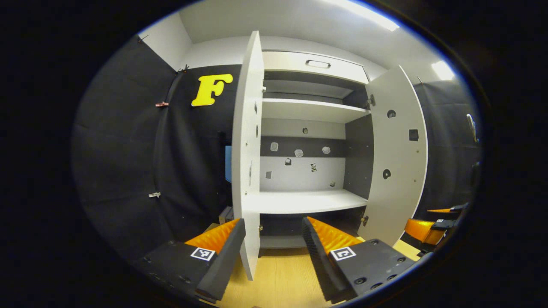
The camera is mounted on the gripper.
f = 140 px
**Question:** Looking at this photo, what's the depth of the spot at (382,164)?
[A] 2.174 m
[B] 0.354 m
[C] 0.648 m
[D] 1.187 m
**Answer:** [B]

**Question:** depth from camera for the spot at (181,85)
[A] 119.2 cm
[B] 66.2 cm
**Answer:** [B]

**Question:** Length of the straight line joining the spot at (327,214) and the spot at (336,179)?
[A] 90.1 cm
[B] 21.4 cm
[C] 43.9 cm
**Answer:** [B]

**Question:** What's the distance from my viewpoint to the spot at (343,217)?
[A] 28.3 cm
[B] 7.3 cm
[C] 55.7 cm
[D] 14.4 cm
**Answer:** [C]

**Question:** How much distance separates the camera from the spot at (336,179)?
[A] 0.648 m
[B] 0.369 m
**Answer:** [A]

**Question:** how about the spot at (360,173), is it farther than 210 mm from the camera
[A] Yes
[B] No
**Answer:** [A]

